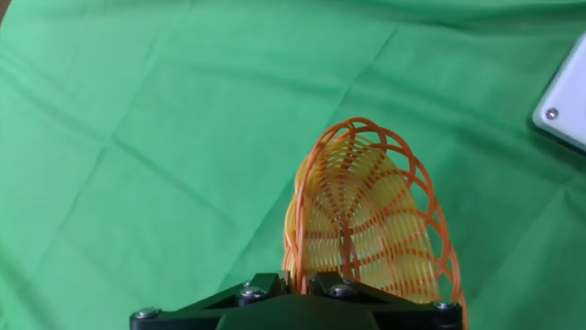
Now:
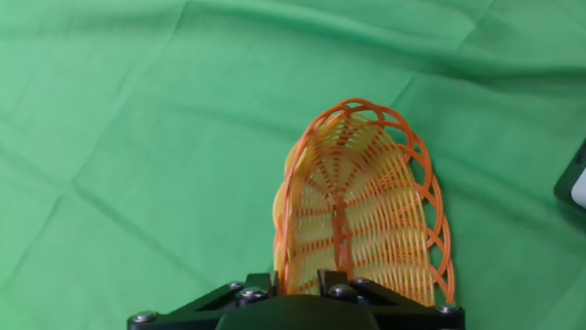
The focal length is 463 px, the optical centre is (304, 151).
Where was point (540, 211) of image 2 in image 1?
[513, 141]
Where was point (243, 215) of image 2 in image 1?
[252, 158]
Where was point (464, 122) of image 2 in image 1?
[442, 65]
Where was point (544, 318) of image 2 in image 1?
[518, 237]
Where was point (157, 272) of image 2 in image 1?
[184, 210]
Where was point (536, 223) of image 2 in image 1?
[509, 152]
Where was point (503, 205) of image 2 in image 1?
[479, 137]
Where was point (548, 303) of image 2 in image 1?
[522, 224]
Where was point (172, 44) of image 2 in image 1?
[189, 13]
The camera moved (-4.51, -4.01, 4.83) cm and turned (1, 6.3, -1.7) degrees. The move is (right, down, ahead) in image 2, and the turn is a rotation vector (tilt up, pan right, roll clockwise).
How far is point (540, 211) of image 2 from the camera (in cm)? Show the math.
Same point in image 1: (513, 141)
Lens distortion: small
With the camera's turn undone = (513, 141) rotated by (-1, -6.3, 1.7) degrees = (454, 155)
Parallax in x = 454 − 540 = -86 px
Pixels from centre = 454 − 304 = 150 px
Depth = (focal length × move right − pixels from centre × move ahead) / parallax = (463 × (-4.51) − 150 × 4.83) / (-86) = (-2088.13 − 724.5) / (-86) = -2812.63 / (-86) = 32.7 cm
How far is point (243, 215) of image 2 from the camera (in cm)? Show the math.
Same point in image 1: (252, 158)
Lens distortion: small
With the camera's turn undone = (252, 158) rotated by (-1, -6.3, 1.7) degrees = (199, 164)
Parallax in y = 164 − 215 = -51 px
Pixels from centre = 164 − 151 = 13 px
Depth = (focal length × move down − pixels from centre × move ahead) / parallax = (463 × (-4.01) − 13 × 4.83) / (-51) = (-1856.63 − 62.79) / (-51) = -1919.42 / (-51) = 37.6 cm
